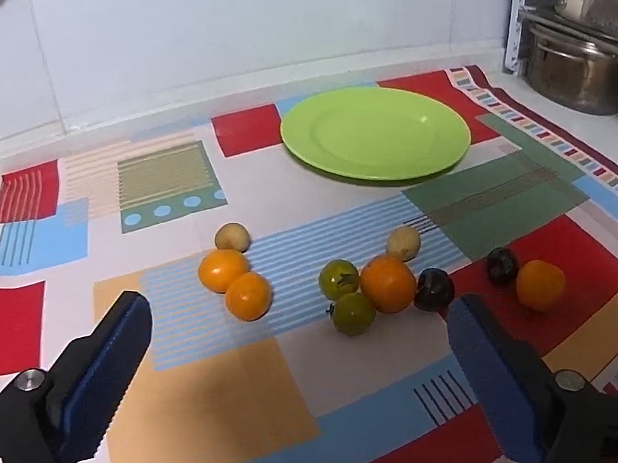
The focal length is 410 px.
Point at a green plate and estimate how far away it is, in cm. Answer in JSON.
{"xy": [369, 134], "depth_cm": 46.8}
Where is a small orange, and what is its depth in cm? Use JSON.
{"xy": [246, 299], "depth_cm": 26.1}
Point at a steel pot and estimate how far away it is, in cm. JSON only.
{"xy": [569, 70], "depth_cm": 50.2}
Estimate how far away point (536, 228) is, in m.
0.327
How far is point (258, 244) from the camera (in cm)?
33.6
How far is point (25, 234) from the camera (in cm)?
35.1
